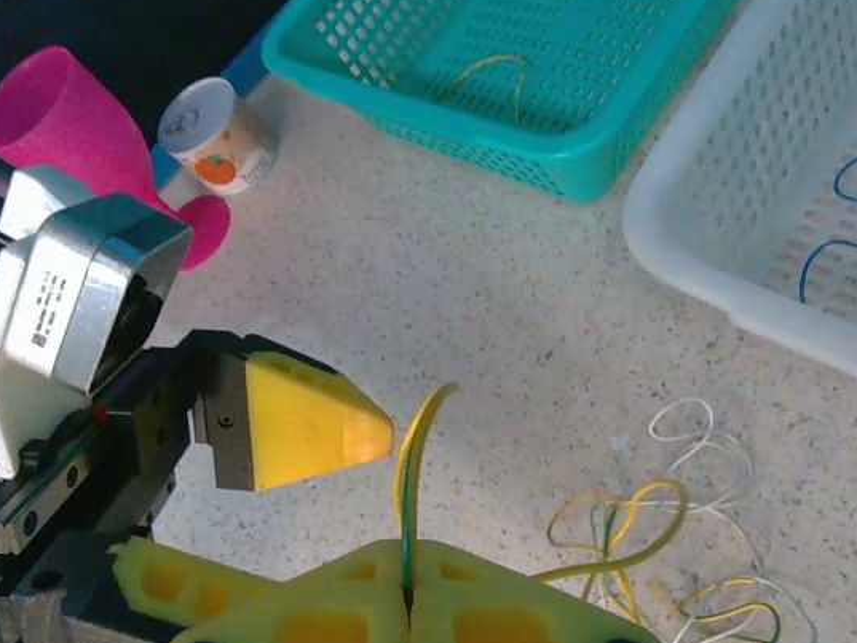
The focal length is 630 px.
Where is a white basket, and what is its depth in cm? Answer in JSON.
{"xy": [801, 91], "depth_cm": 30.4}
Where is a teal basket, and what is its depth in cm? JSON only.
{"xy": [602, 31], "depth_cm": 43.1}
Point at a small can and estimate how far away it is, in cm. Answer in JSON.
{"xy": [209, 128], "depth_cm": 48.0}
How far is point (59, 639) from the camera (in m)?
0.127
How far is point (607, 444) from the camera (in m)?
0.329
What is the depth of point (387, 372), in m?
0.402
